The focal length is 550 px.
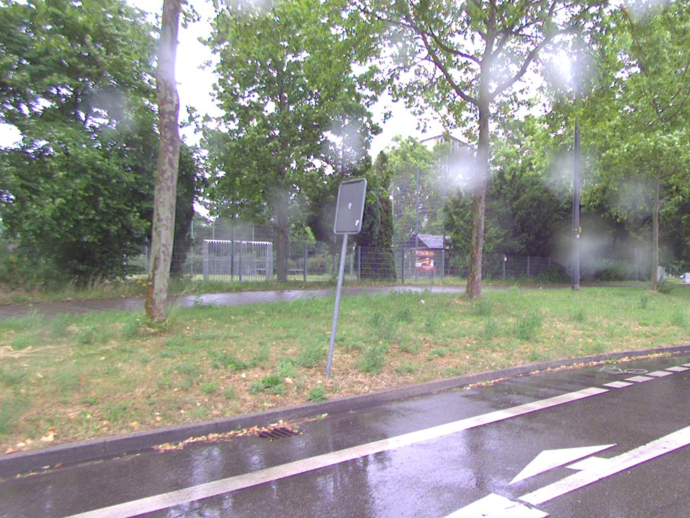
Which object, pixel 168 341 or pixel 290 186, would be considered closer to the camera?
pixel 168 341

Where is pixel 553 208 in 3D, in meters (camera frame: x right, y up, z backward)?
(11.43, 2.64, -29.51)

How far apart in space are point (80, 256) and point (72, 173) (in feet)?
9.37

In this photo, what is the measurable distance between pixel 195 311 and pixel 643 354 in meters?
8.49

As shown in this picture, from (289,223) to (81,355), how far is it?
1575cm

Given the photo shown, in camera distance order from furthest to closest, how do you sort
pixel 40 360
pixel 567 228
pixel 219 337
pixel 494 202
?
pixel 567 228 → pixel 494 202 → pixel 219 337 → pixel 40 360

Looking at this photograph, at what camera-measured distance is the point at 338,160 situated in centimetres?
2154

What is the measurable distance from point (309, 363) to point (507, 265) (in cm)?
2304

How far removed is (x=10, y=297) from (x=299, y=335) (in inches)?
317

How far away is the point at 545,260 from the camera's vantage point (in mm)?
31474

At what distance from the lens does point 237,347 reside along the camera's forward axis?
7894 mm

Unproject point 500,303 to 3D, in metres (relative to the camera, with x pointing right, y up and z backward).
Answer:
(4.04, -1.10, -14.07)

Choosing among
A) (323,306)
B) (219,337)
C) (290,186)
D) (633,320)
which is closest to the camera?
(219,337)

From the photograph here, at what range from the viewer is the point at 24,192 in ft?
47.3

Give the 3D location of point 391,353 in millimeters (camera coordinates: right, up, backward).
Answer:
(723, -1387, -8386)

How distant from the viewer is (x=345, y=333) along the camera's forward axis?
9.06 metres

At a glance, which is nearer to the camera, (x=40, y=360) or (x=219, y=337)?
(x=40, y=360)

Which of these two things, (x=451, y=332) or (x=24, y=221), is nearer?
(x=451, y=332)

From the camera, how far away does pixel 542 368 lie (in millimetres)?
8749

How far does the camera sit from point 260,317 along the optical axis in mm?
10183

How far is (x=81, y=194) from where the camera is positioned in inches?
574

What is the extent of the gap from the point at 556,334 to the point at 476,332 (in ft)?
5.69

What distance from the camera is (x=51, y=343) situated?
7493 mm
